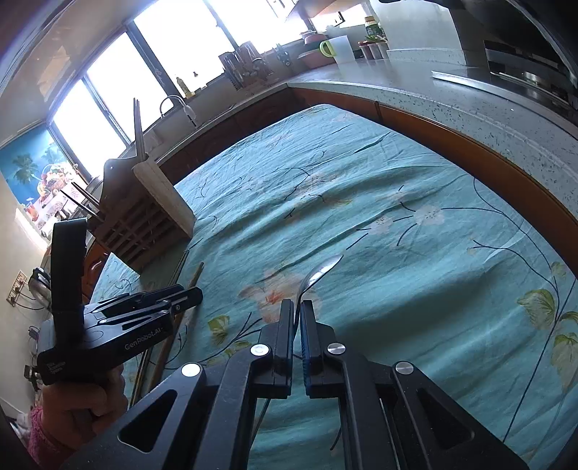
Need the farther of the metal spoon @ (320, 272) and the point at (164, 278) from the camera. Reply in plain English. Comparing the point at (164, 278) and the metal spoon @ (320, 272), the more distant object is the point at (164, 278).
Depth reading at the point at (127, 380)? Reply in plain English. Looking through the camera, the point at (127, 380) is about 17.4 cm away.
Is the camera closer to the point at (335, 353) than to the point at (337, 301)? Yes.
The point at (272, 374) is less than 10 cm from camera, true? Yes.
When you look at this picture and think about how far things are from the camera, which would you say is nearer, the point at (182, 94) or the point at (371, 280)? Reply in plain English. The nearer to the camera, of the point at (182, 94) and the point at (371, 280), is the point at (371, 280).
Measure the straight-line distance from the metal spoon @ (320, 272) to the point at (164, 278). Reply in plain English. Measured in 3D, the distance from the metal spoon @ (320, 272) to the point at (164, 278) is 22.6 cm.
